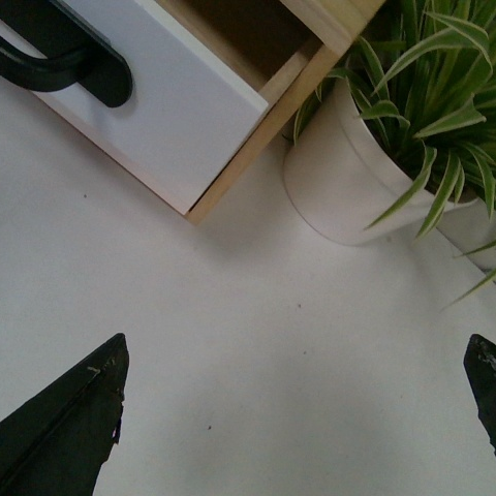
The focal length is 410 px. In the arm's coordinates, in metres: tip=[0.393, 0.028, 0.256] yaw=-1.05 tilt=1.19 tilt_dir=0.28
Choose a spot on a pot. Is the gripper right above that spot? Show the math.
Pot: pixel (338, 176)
Where the gripper would land: (82, 455)
Offset right in the picture ~ 0.150 m
Offset up in the picture ~ 0.236 m
Picture right, in the arm's axes = (cos(yaw), sin(yaw)) = (cos(-1.05), sin(-1.05)) = (0.498, -0.867)
Picture up, in the arm's axes = (-sin(yaw), cos(yaw)) = (0.867, 0.498)
Move = offset right * picture right + offset up * picture up = 0.150 * (0.498, -0.867) + 0.236 * (0.867, 0.498) = (0.279, -0.013) m
Goal = tip + move = (0.393, 0.028) + (0.279, -0.013) = (0.672, 0.015) m
Length of the move = sqrt(0.279**2 + (-0.013)**2) = 0.279 m
Lined up (within 0.02 m)? 0.279 >= 0.02, so no
